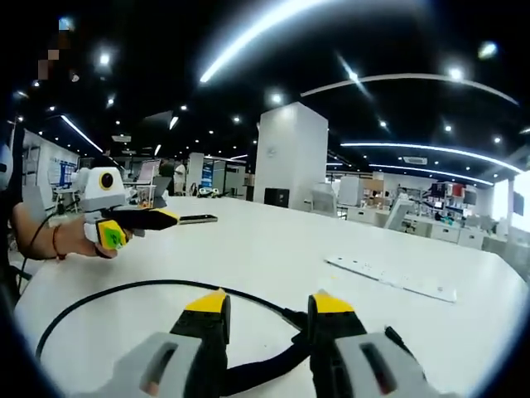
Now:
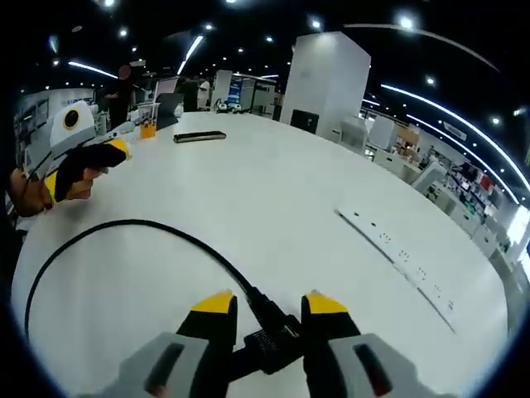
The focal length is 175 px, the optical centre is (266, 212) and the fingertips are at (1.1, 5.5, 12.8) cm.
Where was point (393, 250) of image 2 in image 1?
[376, 272]
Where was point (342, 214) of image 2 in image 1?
[329, 261]
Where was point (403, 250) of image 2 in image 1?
[385, 270]
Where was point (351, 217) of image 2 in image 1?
[336, 261]
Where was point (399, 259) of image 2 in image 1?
[382, 276]
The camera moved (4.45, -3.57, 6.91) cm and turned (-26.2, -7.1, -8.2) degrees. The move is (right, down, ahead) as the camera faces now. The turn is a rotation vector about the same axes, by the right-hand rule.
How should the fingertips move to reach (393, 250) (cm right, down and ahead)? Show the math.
In image 1: (376, 272)
Lens distortion: too large to triangulate
Estimated depth ≈ 20.2 cm
Right of the camera ≈ 18.7 cm
Down from the camera ≈ 5.7 cm
Offset = (right, down, depth) - fingertips = (18.7, 5.7, 20.2) - (1.1, 5.5, 12.8) = (17.6, 0.2, 7.4) cm
Between the fingers? no
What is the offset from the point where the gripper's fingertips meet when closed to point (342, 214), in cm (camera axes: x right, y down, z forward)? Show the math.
In image 1: (329, 261)
Lens distortion: too large to triangulate
Estimated depth ≈ 25.3 cm
Right of the camera ≈ 11.8 cm
Down from the camera ≈ 0.3 cm
Offset = (right, down, depth) - fingertips = (11.8, 0.3, 25.3) - (1.1, 5.5, 12.8) = (10.7, -5.2, 12.5) cm
Between the fingers? no
